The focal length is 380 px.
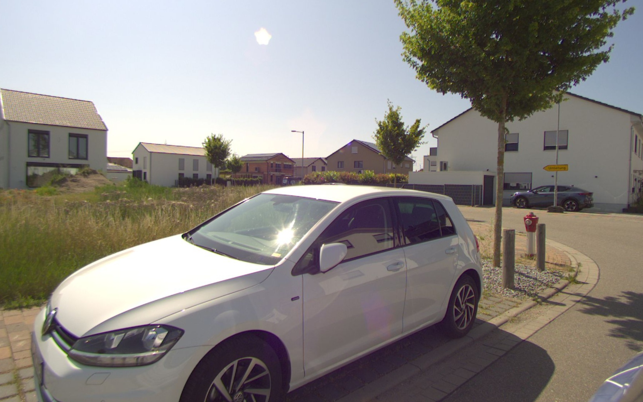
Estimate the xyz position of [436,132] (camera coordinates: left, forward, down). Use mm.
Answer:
(-9853, 33242, -5715)

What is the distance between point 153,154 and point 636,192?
65.7 metres

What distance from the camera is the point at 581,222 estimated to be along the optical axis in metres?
17.1

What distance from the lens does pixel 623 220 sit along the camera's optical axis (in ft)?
58.8

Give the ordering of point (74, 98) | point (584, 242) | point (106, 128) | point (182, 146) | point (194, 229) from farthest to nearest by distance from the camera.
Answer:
point (182, 146) > point (74, 98) > point (106, 128) > point (584, 242) > point (194, 229)

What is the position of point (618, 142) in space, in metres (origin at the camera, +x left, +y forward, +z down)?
(-18.98, 25.00, -3.61)

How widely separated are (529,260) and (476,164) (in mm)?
24962

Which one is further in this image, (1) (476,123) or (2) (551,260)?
(1) (476,123)

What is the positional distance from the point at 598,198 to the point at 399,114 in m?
15.6

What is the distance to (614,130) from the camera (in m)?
25.1

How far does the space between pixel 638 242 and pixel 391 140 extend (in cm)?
1153

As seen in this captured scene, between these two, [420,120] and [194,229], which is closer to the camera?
[194,229]

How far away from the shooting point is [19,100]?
35.5 m

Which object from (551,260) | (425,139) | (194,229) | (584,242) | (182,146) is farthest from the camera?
(182,146)

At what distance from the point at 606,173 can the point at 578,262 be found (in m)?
21.9

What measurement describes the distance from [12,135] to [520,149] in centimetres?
4180

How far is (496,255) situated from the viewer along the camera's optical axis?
694cm

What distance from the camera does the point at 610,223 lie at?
16.6 m

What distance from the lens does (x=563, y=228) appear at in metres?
14.7

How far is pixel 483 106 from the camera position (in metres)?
6.75

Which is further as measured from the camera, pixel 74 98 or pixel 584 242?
pixel 74 98

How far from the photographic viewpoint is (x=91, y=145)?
1443 inches

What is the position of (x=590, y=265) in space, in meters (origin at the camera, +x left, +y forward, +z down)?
(-5.49, 8.01, 1.27)
